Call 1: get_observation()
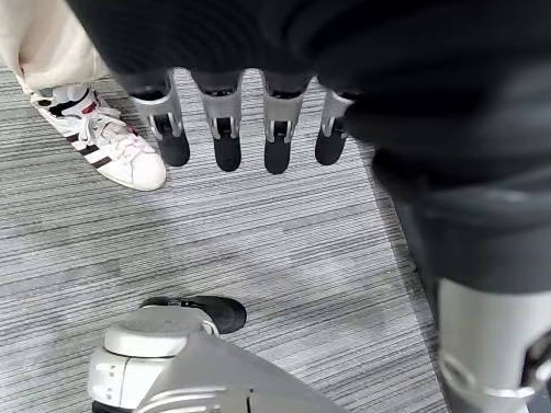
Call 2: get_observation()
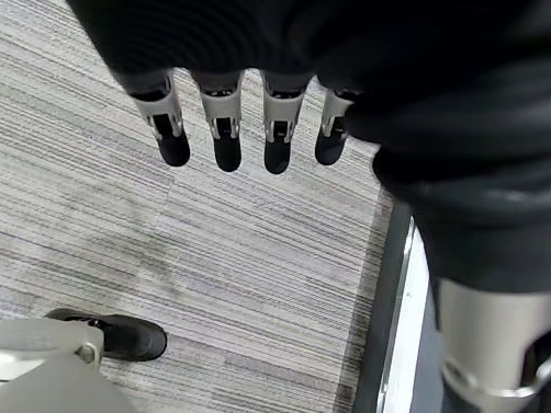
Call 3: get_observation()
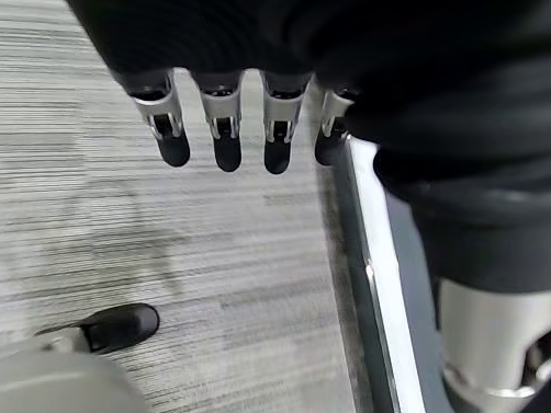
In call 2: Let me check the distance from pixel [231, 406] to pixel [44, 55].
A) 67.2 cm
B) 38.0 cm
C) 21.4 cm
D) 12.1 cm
A)
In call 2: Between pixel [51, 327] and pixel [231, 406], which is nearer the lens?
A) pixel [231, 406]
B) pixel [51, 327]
B)
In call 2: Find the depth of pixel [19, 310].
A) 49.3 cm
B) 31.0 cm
A)
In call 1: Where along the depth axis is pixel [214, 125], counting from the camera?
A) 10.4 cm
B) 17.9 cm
B)
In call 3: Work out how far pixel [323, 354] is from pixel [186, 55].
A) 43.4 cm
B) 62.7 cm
B)
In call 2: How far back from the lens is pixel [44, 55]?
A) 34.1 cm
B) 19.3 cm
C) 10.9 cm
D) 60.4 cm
D)
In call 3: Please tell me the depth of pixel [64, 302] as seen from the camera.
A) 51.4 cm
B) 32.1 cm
A)
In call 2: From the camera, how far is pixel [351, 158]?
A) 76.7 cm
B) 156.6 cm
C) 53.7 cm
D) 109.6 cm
A)
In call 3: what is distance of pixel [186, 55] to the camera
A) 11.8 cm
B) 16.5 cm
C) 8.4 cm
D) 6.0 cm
C)
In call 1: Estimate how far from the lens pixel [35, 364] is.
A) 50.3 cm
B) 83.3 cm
A)
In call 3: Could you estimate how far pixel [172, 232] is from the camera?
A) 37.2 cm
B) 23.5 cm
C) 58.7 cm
C)
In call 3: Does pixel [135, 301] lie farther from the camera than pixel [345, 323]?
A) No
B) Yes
A)
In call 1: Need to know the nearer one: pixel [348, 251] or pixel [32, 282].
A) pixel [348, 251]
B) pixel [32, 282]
B)
